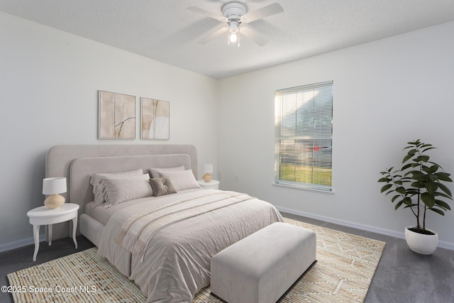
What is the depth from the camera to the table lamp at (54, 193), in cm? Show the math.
Edge pixels: (54, 177), (54, 208)
True size parallel to the image plane ≈ 35.5 cm
Size in pixels = 208 - 177 = 31 px
Focal length ≈ 230 px
Depth = focal length * true size / size in pixels = 230 * 35.5 / 31 = 263.4 cm
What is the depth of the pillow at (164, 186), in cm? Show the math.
Edge pixels: (152, 189), (173, 185)
True size parallel to the image plane ≈ 30.6 cm
Size in pixels = sqrt((173 - 152)^2 + (189 - 185)^2) = 21 px
Depth = focal length * true size / size in pixels = 230 * 30.6 / 21 = 335.1 cm
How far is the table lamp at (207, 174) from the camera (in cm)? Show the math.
Edge pixels: (207, 163), (207, 182)
True size parallel to the image plane ≈ 36.6 cm
Size in pixels = 182 - 163 = 19 px
Depth = focal length * true size / size in pixels = 230 * 36.6 / 19 = 443.1 cm
